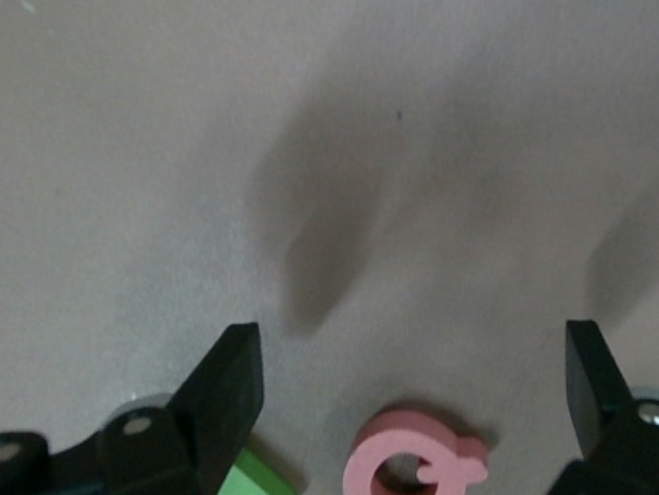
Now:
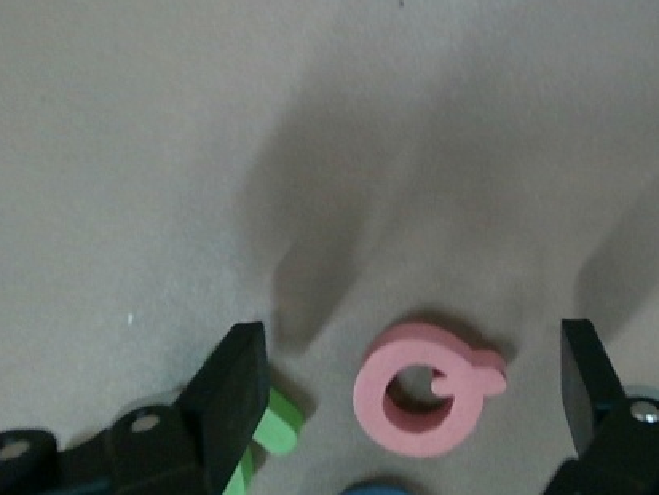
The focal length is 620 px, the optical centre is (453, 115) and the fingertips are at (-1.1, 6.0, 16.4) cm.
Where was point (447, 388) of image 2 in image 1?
[432, 476]
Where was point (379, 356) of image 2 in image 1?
[369, 444]
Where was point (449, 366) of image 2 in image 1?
[434, 456]
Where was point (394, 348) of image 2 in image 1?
[384, 438]
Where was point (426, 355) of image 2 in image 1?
[413, 445]
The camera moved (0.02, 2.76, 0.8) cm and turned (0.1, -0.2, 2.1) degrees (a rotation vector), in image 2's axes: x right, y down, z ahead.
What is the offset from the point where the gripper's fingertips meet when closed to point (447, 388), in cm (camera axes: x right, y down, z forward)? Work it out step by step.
In image 1: (432, 476)
Lens distortion: small
Corrected for the turn = (432, 476) rotated by (-0.1, 0.2, -2.1) degrees = (447, 478)
Disparity in y = 478 - 388 = 90 px
Pixels from centre = 478 - 115 = 363 px
Depth = (focal length * move down - pixels from centre * move ahead) / disparity = (620 * 2.76 - 363 * 0.8) / 90 = (1711.2 - 290.4) / 90 = 1420.8 / 90 = 15.8 cm
Right of the camera = (x - centre x) * depth / focal length = (447 - 453) * 15.8 / 620 = -0.2 cm
Down from the camera = (y - centre y) * depth / focal length = (388 - 115) * 15.8 / 620 = 7.0 cm
From the fingertips = (right, down, depth) - fingertips = (-0.2, 7.0, 15.8) - (-1.1, 6.0, 16.4) = (0.9, 1.0, -0.6) cm
Would closing now pinch that exact spot? yes
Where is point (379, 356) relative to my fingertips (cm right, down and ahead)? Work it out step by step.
In image 1: (369, 444)
Lens distortion: small
Corrected for the turn = (369, 444) rotated by (-0.1, 0.2, -2.1) degrees = (383, 448)
Disparity in y = 448 - 356 = 92 px
Pixels from centre = 448 - 115 = 333 px
Depth = (focal length * move down - pixels from centre * move ahead) / disparity = (620 * 2.76 - 333 * 0.8) / 92 = (1711.2 - 266.4) / 92 = 1444.8 / 92 = 15.7 cm
Right of the camera = (x - centre x) * depth / focal length = (379 - 453) * 15.7 / 620 = -1.9 cm
Down from the camera = (y - centre y) * depth / focal length = (356 - 115) * 15.7 / 620 = 6.1 cm
From the fingertips = (right, down, depth) - fingertips = (-1.9, 6.1, 15.7) - (-1.1, 6.0, 16.4) = (-0.8, 0.1, -0.7) cm
Would closing now pinch that exact spot? yes
